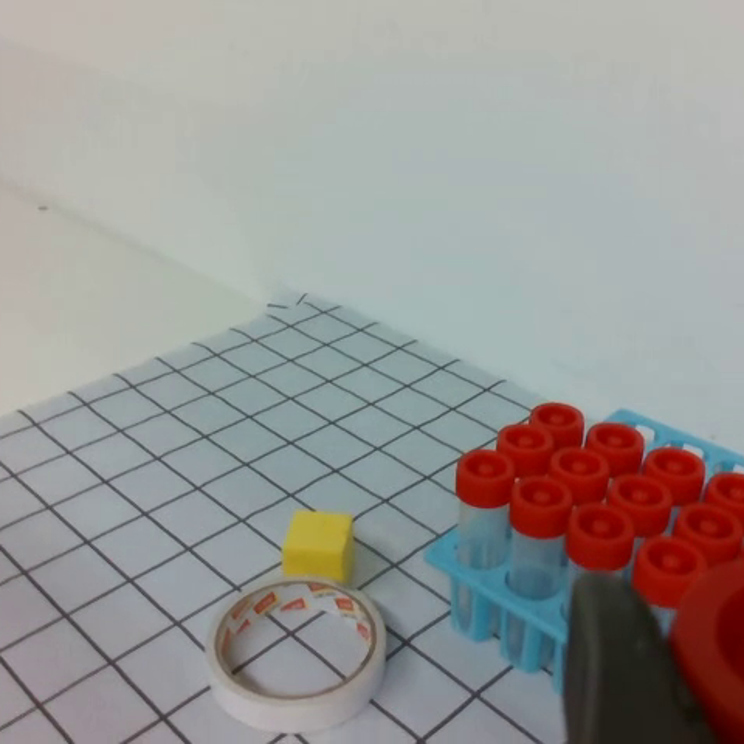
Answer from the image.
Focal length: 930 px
Prompt: Asked to hand over the left-hand one of the two as seen in the picture, which would you give, the yellow cube at column 320, row 538 or the cap at column 540, row 499?
Options: the cap | the yellow cube
Response: the yellow cube

Prompt: If we want the yellow cube at column 320, row 538 and the cap at column 540, row 499 less likely to touch, which way should the yellow cube at column 320, row 538 be nudged sideways in the picture, right or left?
Options: left | right
Response: left

